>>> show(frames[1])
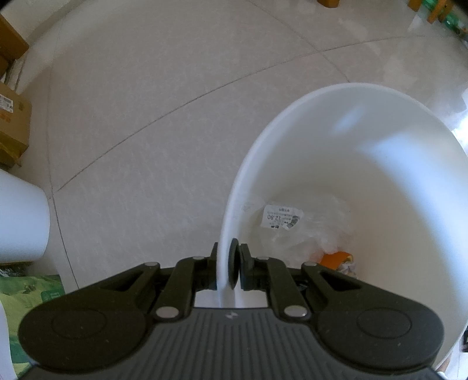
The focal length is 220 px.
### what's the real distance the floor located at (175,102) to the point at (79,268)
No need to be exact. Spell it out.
thirty-seven centimetres

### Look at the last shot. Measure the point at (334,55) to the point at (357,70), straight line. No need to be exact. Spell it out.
six centimetres

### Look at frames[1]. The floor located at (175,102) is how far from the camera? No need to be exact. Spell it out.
thirty-five centimetres

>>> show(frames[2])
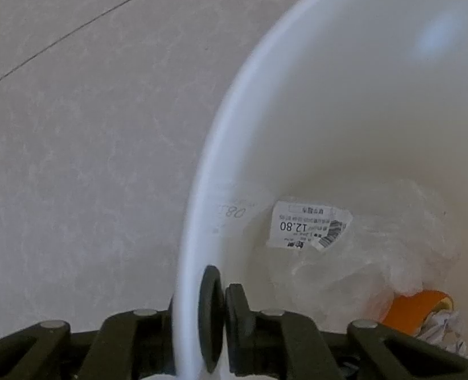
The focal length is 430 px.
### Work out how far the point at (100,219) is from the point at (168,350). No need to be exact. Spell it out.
twenty-three centimetres

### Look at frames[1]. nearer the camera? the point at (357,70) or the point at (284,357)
the point at (284,357)

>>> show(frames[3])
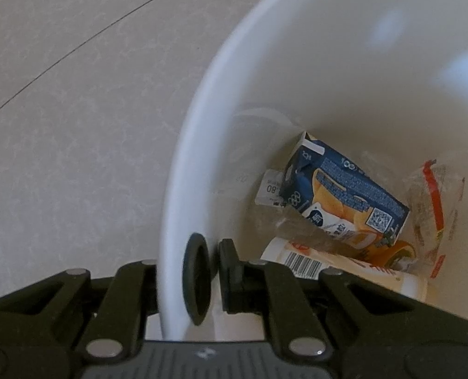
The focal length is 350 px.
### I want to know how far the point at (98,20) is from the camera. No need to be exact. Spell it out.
thirty-three centimetres

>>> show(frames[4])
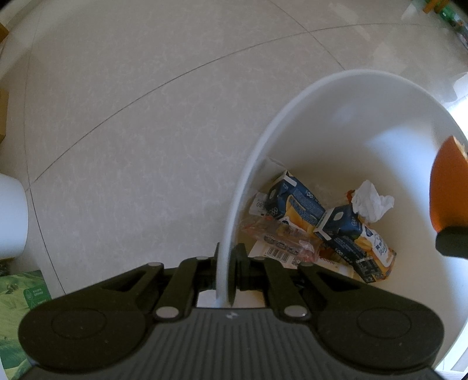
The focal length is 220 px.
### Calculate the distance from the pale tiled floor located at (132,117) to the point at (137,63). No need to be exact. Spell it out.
fourteen centimetres

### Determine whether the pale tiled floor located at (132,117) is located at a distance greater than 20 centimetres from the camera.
yes

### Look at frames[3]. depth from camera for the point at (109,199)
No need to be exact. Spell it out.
thirty centimetres

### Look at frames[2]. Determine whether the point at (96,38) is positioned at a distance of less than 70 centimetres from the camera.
yes

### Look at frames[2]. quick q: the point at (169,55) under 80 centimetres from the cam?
yes

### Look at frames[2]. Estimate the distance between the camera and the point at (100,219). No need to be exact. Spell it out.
thirty centimetres

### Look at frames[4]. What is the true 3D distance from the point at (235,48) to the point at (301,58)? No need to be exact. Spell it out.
twelve centimetres

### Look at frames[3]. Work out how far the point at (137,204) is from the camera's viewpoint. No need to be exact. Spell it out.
thirty centimetres

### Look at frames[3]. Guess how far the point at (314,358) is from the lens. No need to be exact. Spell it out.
six centimetres

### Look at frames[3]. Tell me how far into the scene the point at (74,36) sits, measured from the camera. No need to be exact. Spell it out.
thirty-three centimetres

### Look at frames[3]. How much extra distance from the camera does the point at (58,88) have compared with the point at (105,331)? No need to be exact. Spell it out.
twenty-six centimetres

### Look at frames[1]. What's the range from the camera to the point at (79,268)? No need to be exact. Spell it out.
thirty-one centimetres

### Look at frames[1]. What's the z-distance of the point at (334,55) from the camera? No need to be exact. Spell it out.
thirty-three centimetres

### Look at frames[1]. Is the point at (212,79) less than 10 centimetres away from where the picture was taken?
no

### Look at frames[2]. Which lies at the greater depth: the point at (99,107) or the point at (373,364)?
the point at (99,107)

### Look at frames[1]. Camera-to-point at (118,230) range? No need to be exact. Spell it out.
thirty-two centimetres

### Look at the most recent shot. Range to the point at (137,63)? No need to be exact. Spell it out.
thirty-four centimetres

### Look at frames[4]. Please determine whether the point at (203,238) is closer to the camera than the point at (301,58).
yes

